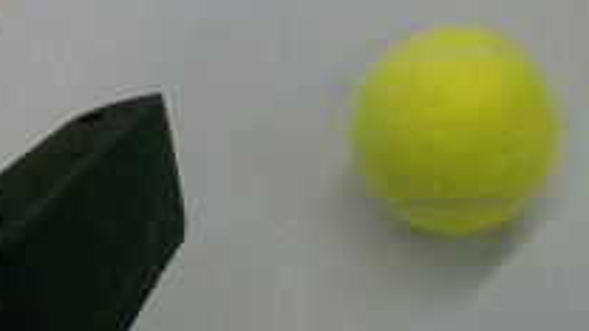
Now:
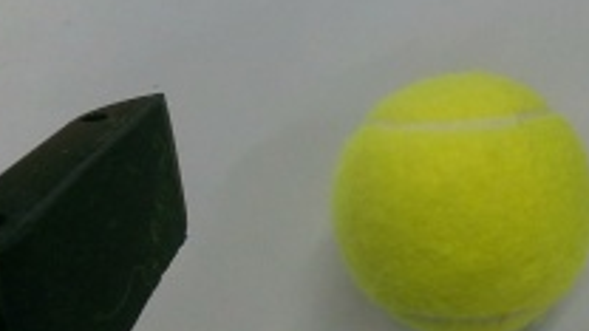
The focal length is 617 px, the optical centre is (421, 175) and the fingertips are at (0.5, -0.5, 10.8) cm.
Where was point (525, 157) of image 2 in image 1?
[497, 72]
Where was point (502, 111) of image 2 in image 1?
[481, 43]
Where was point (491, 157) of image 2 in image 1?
[472, 70]
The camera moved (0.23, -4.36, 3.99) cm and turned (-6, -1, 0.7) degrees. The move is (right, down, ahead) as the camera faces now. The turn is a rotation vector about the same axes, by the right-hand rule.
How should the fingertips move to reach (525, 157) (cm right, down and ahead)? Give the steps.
Same point in image 1: (497, 72)
Lens distortion: small
Corrected for the turn = (497, 72) rotated by (6, 1, -0.7) degrees = (508, 3)
Disparity in y = 3 − 157 = -154 px
Pixels from centre = 3 − 175 = -172 px
Depth = (focal length × move down − pixels from centre × move ahead) / disparity = (617 × (-4.36) − (-172) × 3.99) / (-154) = (-2690.12 − (-686.28)) / (-154) = -2003.84 / (-154) = 13.0 cm
Right of the camera = (x − centre x) × depth / focal length = (525 − 421) × 13.0 / 617 = 2.2 cm
Down from the camera = (y − centre y) × depth / focal length = (157 − 175) × 13.0 / 617 = -0.4 cm
Offset = (right, down, depth) − fingertips = (2.2, -0.4, 13.0) − (0.5, -0.5, 10.8) = (1.7, 0.1, 2.2) cm
Between the fingers? no
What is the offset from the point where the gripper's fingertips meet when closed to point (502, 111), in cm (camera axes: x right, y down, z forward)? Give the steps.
Same point in image 1: (481, 43)
Lens distortion: small
Corrected for the turn = (481, 43) rotated by (6, 1, -0.7) degrees = (492, -28)
Disparity in y = -28 − 111 = -139 px
Pixels from centre = -28 − 175 = -203 px
Depth = (focal length × move down − pixels from centre × move ahead) / disparity = (617 × (-4.36) − (-203) × 3.99) / (-139) = (-2690.12 − (-809.97)) / (-139) = -1880.15 / (-139) = 13.5 cm
Right of the camera = (x − centre x) × depth / focal length = (502 − 421) × 13.5 / 617 = 1.8 cm
Down from the camera = (y − centre y) × depth / focal length = (111 − 175) × 13.5 / 617 = -1.4 cm
Offset = (right, down, depth) − fingertips = (1.8, -1.4, 13.5) − (0.5, -0.5, 10.8) = (1.3, -0.9, 2.7) cm
Between the fingers? no
